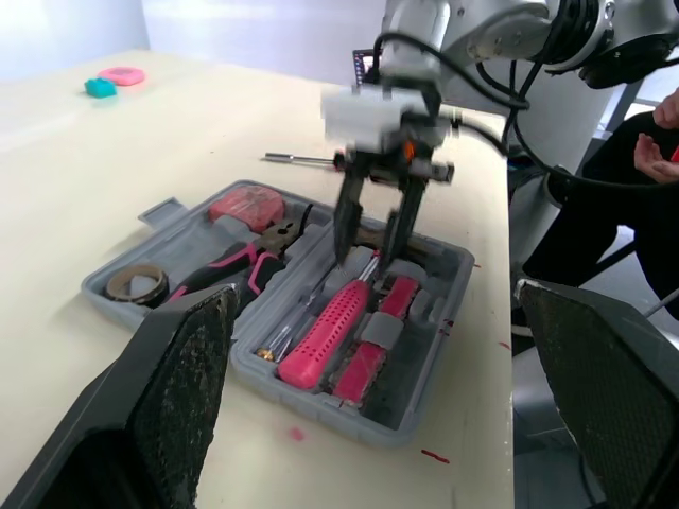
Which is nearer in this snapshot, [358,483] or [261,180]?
[358,483]

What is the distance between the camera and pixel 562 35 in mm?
309

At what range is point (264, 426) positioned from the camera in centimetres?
23.1

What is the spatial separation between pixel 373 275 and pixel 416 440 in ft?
0.42

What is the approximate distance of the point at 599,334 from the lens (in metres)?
0.07

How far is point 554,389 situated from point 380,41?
0.870ft

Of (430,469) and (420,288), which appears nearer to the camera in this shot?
(430,469)

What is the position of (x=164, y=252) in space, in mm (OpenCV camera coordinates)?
(-139, -2, 328)

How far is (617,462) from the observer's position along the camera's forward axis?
6.8 centimetres

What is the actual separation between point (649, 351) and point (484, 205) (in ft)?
1.36

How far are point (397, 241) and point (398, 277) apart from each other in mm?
28

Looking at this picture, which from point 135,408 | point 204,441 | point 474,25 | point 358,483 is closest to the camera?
point 135,408

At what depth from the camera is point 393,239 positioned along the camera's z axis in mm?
311

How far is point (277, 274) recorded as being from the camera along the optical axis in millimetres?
307

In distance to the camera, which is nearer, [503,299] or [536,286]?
[536,286]

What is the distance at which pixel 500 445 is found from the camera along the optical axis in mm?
235

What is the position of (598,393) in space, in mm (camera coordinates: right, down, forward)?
(45, 24, 72)

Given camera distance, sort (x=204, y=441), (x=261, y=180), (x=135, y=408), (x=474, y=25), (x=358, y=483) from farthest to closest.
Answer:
(x=261, y=180), (x=474, y=25), (x=358, y=483), (x=204, y=441), (x=135, y=408)

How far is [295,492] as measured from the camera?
205 mm

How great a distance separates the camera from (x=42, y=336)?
26.7cm

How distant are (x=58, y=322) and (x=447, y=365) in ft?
0.86

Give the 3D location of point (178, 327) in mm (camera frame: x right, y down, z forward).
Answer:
(-27, 12, 70)

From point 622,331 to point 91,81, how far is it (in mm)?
716
